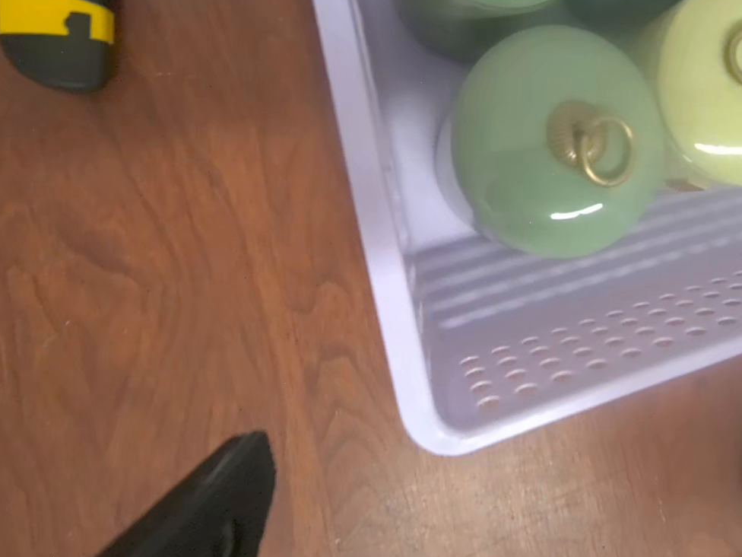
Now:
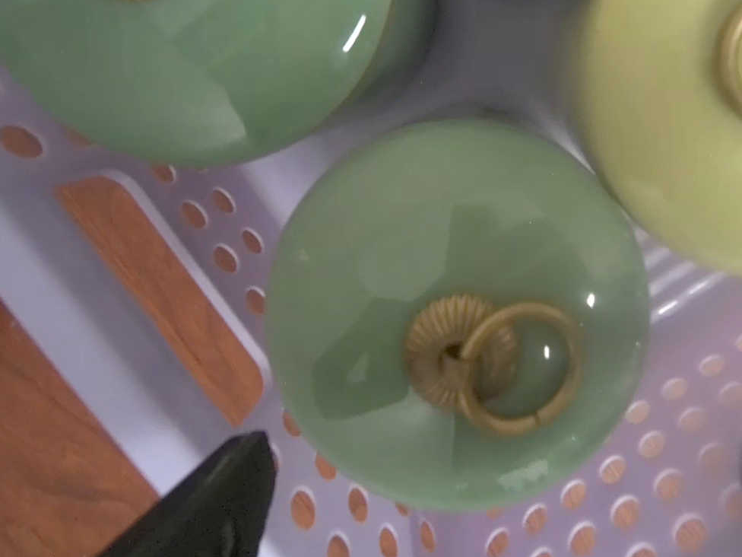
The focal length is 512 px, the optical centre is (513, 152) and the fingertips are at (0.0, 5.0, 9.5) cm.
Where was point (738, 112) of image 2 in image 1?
[731, 73]
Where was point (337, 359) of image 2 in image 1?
[511, 117]
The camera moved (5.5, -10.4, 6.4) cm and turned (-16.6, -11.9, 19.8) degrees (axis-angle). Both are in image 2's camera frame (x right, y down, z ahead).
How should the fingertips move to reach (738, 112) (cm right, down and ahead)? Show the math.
In image 1: (731, 73)
Lens distortion: small
With the camera's turn undone = (731, 73) rotated by (16.6, 11.9, -19.8) degrees = (826, -222)
Disparity in y = -222 - 112 = -334 px
Pixels from centre = -222 - 152 = -374 px
Depth = (focal length * move down - pixels from centre * move ahead) / disparity = (512 * (-10.4) - (-374) * 6.4) / (-334) = (-5324.8 - (-2393.6)) / (-334) = -2931.2 / (-334) = 8.8 cm
Right of the camera = (x - centre x) * depth / focal length = (738 - 513) * 8.8 / 512 = 3.9 cm
Down from the camera = (y - centre y) * depth / focal length = (112 - 152) * 8.8 / 512 = -0.7 cm
Offset = (right, down, depth) - fingertips = (3.9, -0.7, 8.8) - (0.0, 5.0, 9.5) = (3.9, -5.7, -0.7) cm
If I closed now, would that point be between the fingertips? no
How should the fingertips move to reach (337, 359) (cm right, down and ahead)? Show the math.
In image 1: (511, 117)
Lens distortion: small
With the camera's turn undone = (511, 117) rotated by (16.6, 11.9, -19.8) degrees = (581, -55)
Disparity in y = -55 - 359 = -414 px
Pixels from centre = -55 - 152 = -207 px
Depth = (focal length * move down - pixels from centre * move ahead) / disparity = (512 * (-10.4) - (-207) * 6.4) / (-414) = (-5324.8 - (-1324.8)) / (-414) = -4000 / (-414) = 9.7 cm
Right of the camera ≈ -3.3 cm
Down from the camera ≈ 3.6 cm
Offset = (right, down, depth) - fingertips = (-3.3, 3.6, 9.7) - (0.0, 5.0, 9.5) = (-3.3, -1.4, 0.2) cm
If I closed now, would that point be between the fingertips? maybe
